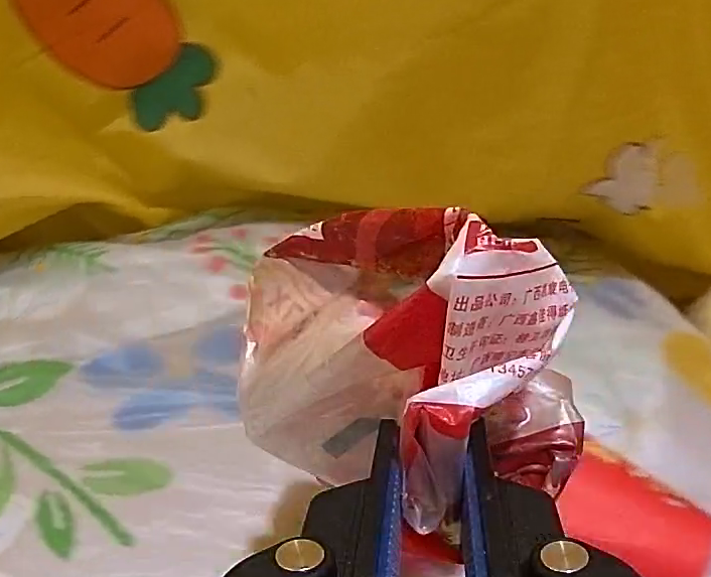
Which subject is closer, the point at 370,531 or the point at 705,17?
the point at 370,531

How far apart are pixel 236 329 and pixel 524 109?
20.8 cm

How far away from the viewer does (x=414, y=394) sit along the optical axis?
0.109 metres

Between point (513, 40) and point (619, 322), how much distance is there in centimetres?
19.5

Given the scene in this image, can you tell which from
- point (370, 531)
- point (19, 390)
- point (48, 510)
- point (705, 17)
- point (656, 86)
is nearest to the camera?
point (370, 531)

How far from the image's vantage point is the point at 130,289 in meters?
0.342

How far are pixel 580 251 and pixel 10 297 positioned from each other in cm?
41.0

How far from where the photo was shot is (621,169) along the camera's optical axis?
355 millimetres

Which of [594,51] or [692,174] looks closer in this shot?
[594,51]

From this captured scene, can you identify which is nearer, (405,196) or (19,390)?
(19,390)

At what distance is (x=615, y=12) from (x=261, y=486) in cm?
30.0

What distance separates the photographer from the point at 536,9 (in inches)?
11.40

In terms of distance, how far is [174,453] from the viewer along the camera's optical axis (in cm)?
26.8

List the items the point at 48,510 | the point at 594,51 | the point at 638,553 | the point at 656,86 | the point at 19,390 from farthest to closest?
the point at 656,86 > the point at 594,51 > the point at 19,390 > the point at 48,510 > the point at 638,553

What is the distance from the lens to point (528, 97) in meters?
0.327

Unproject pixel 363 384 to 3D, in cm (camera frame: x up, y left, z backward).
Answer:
(-1.8, -0.1, -11.3)

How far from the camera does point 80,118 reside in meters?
0.362

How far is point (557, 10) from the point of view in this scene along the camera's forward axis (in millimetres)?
288

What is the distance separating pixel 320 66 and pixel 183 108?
0.097m

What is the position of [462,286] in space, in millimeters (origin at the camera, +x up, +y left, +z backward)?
(0, -18, -101)

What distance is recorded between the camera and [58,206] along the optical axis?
35.4cm

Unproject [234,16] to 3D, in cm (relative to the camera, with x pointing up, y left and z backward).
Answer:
(16.1, 7.6, -33.6)

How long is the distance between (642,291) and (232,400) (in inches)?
12.27
